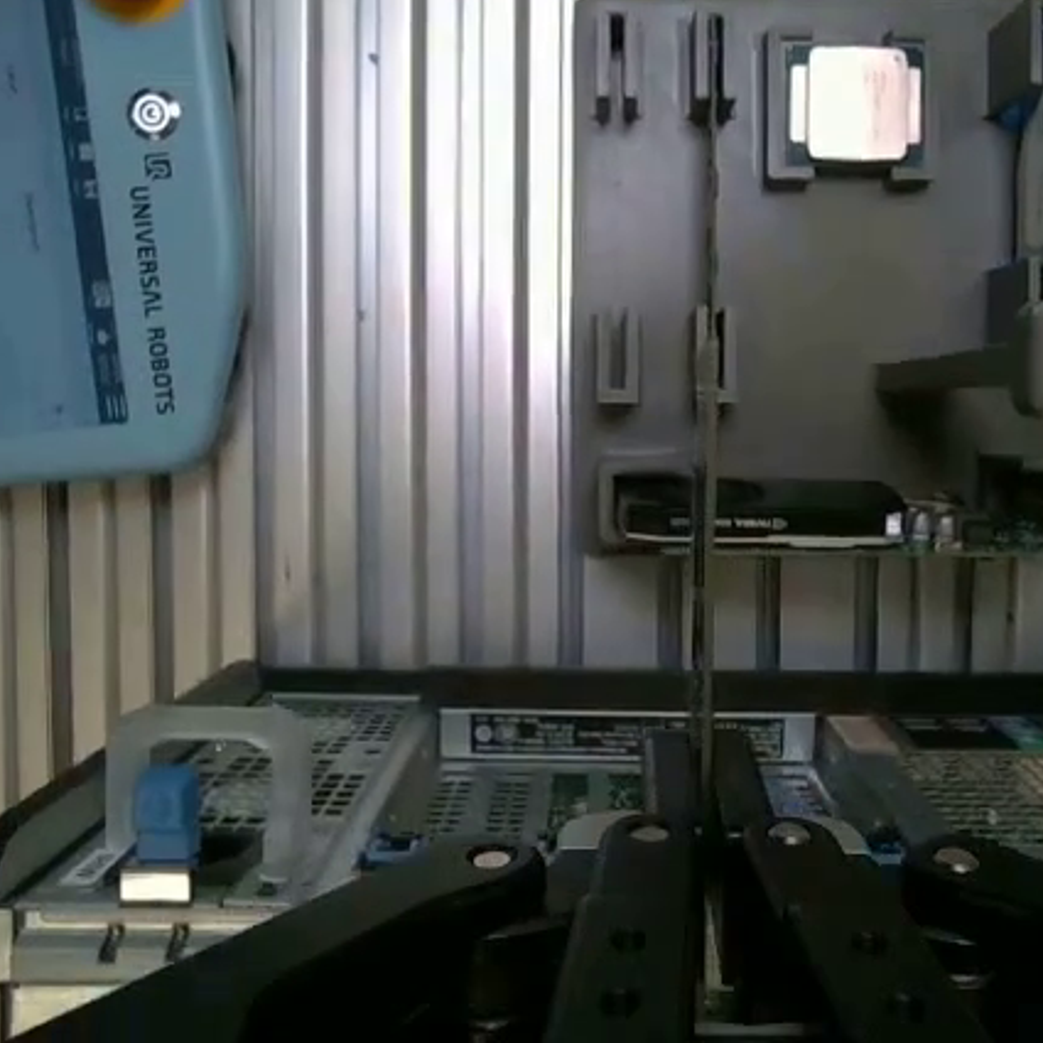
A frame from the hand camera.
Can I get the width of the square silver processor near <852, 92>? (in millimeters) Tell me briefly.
Somewhere near 50 mm.
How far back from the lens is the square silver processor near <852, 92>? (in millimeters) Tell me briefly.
About 359 mm.
